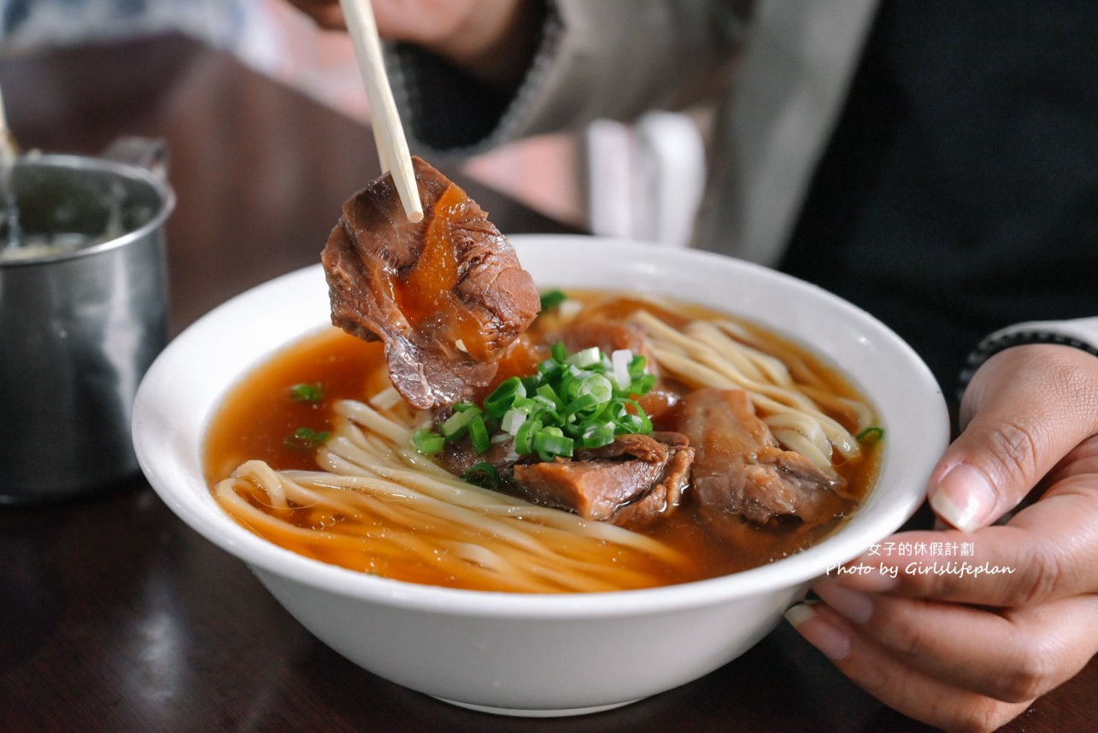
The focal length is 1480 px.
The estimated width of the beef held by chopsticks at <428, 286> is 5.6 cm.
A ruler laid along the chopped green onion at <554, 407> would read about 6.3 cm.
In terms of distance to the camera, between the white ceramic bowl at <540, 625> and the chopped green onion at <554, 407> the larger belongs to the chopped green onion.
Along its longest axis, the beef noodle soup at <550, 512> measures 17.0 cm.
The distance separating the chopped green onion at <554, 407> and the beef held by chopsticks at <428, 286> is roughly 4.5 cm.
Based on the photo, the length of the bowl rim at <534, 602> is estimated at 17.4 cm.
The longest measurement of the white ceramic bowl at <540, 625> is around 16.3 cm.
